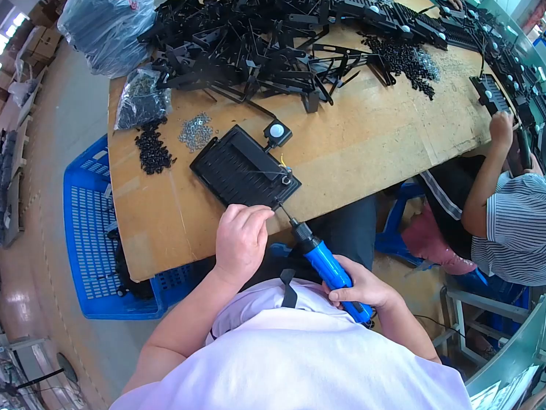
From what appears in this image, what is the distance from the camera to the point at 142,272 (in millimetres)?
429

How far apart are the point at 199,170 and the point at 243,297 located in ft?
0.862

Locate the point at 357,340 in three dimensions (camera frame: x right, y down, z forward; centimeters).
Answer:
(10.5, 16.8, 23.2)

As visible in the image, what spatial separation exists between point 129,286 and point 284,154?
2.645ft

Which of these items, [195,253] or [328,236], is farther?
[328,236]

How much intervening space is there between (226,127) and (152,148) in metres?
0.184

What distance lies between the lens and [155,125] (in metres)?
0.467

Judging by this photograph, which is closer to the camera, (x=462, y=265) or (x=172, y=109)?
(x=172, y=109)

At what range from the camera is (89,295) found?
57.0 centimetres

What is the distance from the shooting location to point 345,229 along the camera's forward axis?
0.457 m

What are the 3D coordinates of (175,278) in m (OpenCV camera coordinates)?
(-0.295, 0.223, 0.615)

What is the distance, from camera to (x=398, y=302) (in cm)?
33.5

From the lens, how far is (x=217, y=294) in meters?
0.326

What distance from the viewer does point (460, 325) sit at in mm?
847

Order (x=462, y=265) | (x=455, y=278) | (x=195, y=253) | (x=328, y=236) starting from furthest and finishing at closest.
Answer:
(x=455, y=278) → (x=462, y=265) → (x=328, y=236) → (x=195, y=253)

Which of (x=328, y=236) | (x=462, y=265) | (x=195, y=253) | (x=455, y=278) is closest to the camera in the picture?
(x=195, y=253)

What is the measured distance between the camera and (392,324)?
1.112 ft

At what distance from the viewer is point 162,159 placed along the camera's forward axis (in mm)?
453

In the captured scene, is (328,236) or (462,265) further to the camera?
(462,265)

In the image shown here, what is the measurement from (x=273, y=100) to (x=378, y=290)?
1.393ft

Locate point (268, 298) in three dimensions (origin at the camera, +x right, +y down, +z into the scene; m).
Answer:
(-0.007, 0.160, 0.368)

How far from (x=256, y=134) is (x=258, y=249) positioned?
0.742 ft

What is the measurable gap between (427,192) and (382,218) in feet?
1.371
